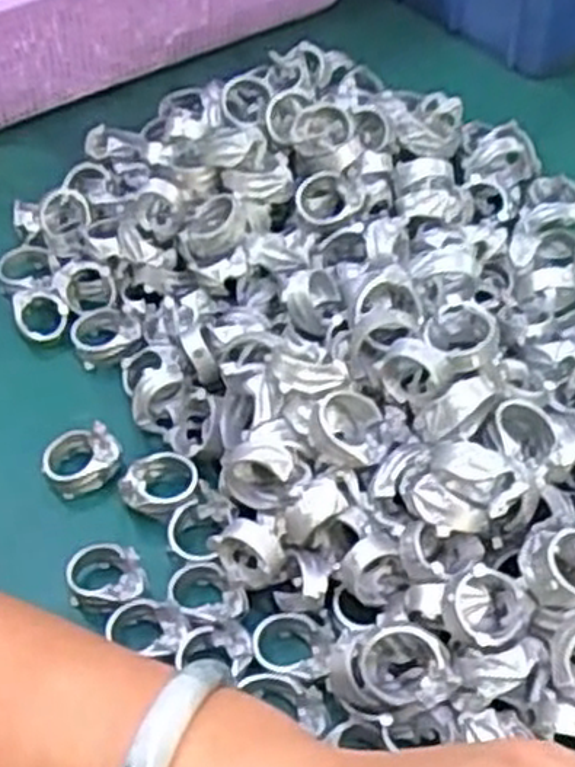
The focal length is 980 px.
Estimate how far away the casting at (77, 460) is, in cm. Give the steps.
Endpoints: (48, 483), (117, 439)
Real span: about 3.2 cm
Apparent span = sqrt((117 - 48)^2 + (483 - 439)^2) = 82 px
Depth = focal length * real span / apparent span = 980 * 3.2 / 82 = 38.2 cm
